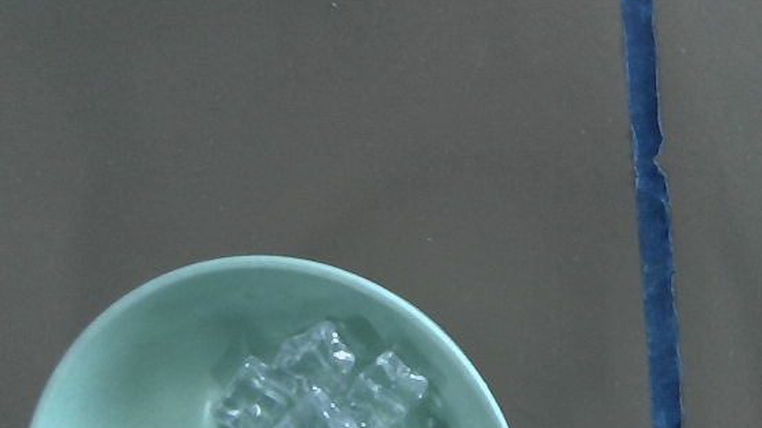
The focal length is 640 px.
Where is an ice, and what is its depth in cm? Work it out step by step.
Position in the image: (387, 390)
Endpoints: (359, 374), (405, 414)
Size in pixels = sqrt((405 - 359)^2 + (414 - 374)^2) = 61 px
Real size ≈ 2.0 cm
Depth = focal length * real size / size in pixels = 640 * 2.0 / 61 = 21.0 cm
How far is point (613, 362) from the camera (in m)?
0.20
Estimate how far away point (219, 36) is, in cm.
22.0
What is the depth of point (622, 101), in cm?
20.1
